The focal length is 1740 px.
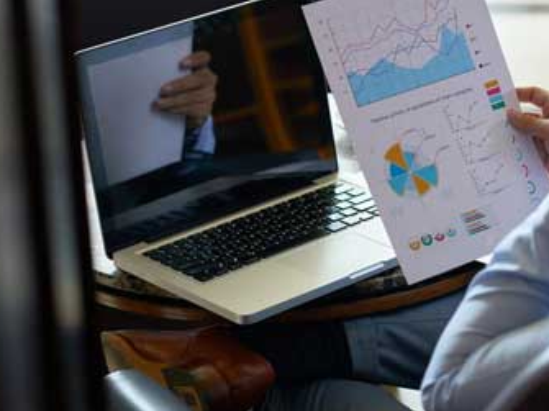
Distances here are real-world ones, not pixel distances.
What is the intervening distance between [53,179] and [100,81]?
1.53 m

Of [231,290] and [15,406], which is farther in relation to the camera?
[231,290]

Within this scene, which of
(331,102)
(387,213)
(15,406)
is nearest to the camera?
(15,406)

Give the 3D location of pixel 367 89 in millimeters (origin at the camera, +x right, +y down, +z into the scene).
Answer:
(94, -117, 1749)

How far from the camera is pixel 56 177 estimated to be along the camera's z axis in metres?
0.34

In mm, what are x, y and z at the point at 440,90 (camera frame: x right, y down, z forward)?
(169, -117, 1765)

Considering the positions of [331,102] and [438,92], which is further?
[331,102]

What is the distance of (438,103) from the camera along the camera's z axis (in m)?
1.76

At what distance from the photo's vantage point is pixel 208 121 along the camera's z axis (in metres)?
1.93

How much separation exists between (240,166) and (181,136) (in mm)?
80

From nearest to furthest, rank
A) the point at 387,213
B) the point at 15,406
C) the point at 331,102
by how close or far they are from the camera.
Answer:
the point at 15,406
the point at 387,213
the point at 331,102

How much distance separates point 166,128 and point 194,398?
1.09 feet

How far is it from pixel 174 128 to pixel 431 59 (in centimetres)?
32

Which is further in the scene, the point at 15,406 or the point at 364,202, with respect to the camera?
the point at 364,202

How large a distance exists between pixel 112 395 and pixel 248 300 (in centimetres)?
19

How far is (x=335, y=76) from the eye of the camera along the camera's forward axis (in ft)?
5.70

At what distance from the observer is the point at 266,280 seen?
5.87 feet

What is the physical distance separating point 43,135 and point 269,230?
1.58 metres

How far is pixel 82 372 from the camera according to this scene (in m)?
0.36

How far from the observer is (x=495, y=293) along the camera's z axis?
146 cm

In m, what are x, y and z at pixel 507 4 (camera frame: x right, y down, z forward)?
(0.63, -0.55, 4.67)

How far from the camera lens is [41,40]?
1.06ft

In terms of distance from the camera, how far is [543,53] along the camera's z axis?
4284 mm
